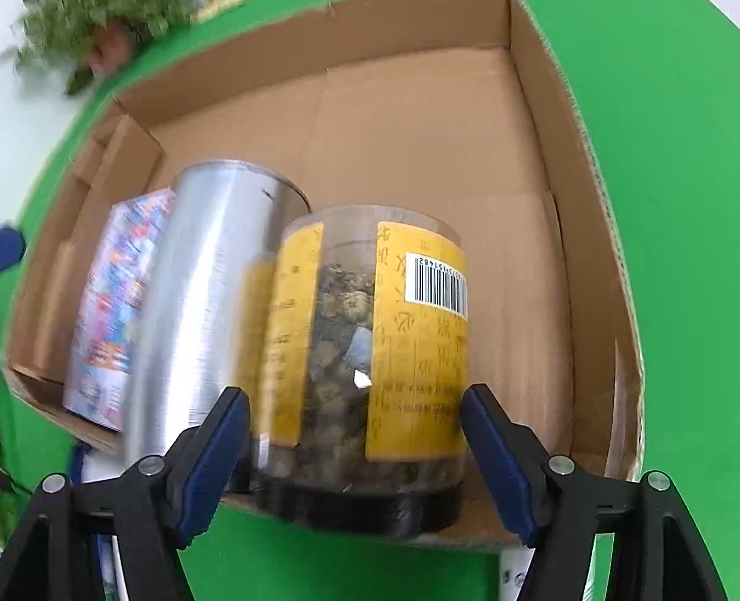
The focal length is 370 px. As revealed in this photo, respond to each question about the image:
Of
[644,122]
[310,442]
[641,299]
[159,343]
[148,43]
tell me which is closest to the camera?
[310,442]

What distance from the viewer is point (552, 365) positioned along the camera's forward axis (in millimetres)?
186

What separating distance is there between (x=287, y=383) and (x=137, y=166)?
0.347 meters

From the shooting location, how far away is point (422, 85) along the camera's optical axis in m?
0.285

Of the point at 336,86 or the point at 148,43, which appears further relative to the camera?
the point at 148,43

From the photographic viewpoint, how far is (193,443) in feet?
0.265

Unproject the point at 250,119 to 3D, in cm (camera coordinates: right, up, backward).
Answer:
(-12.3, 18.8, -33.6)

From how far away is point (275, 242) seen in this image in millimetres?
193

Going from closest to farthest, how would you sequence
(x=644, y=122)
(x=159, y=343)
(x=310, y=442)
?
(x=310, y=442) < (x=159, y=343) < (x=644, y=122)

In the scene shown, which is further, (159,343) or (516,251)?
(516,251)

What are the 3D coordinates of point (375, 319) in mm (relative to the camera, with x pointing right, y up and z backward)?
(2, -7, -125)

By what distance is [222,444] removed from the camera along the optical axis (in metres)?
0.088

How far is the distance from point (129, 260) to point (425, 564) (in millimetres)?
310

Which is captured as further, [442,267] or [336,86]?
[336,86]

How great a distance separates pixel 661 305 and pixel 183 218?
30.0cm

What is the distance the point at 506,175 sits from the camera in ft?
0.775

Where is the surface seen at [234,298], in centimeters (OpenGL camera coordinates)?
(-6.6, 0.1, -17.3)

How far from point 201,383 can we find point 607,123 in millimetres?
354

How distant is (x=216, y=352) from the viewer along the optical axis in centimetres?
16.3

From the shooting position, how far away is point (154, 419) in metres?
0.146

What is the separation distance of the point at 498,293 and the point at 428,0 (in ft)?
0.846

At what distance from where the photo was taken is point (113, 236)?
278 millimetres

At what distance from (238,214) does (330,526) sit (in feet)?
0.509
